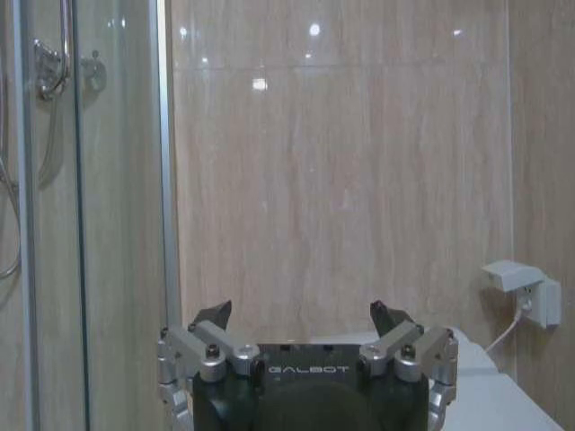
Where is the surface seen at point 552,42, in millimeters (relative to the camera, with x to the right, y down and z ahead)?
(732, -374, 816)

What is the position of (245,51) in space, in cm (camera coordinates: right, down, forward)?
(-14.6, -40.7, 93.8)

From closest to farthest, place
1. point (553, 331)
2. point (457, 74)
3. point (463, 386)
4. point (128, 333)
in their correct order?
point (463, 386)
point (128, 333)
point (553, 331)
point (457, 74)

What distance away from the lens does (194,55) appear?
3.082 ft

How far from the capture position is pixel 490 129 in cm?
93.8

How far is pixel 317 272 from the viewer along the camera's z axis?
91.5 cm

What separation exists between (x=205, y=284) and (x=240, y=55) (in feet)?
1.84

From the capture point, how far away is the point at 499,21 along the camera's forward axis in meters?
0.95

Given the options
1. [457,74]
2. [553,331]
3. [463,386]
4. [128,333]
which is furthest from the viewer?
[457,74]

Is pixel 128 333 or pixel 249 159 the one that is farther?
pixel 249 159

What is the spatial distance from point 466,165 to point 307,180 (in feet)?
1.69

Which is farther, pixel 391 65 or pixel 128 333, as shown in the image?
pixel 391 65

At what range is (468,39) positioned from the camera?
3.126ft

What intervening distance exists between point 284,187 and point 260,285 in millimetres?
240

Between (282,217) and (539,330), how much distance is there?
80.3 cm

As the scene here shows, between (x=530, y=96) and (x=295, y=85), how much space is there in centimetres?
71.4

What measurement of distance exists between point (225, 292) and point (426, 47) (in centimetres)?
87.8

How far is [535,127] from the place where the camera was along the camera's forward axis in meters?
0.86

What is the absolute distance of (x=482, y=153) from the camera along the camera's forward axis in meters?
0.94

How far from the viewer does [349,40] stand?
3.070ft

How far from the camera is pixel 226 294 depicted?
912 mm

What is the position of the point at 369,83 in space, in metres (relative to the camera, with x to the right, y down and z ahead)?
(0.252, -0.330, 0.934)
